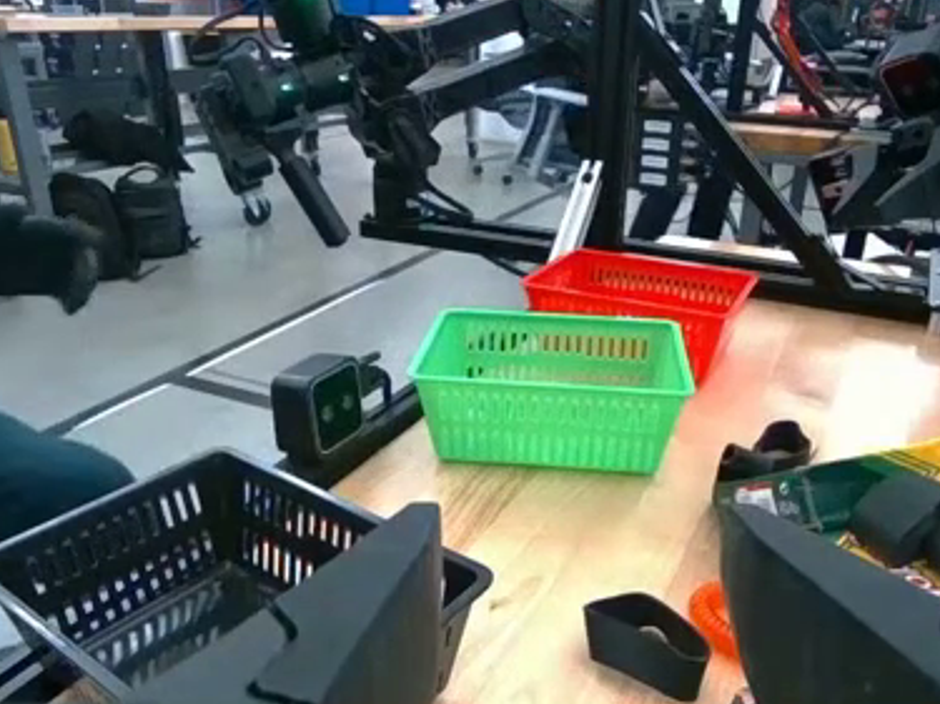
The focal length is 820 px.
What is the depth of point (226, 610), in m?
0.35
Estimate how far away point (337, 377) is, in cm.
44.3
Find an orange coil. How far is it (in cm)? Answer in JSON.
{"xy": [705, 607], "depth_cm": 35.7}
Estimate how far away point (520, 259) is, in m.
0.85
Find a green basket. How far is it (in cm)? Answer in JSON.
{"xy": [550, 389], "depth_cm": 43.1}
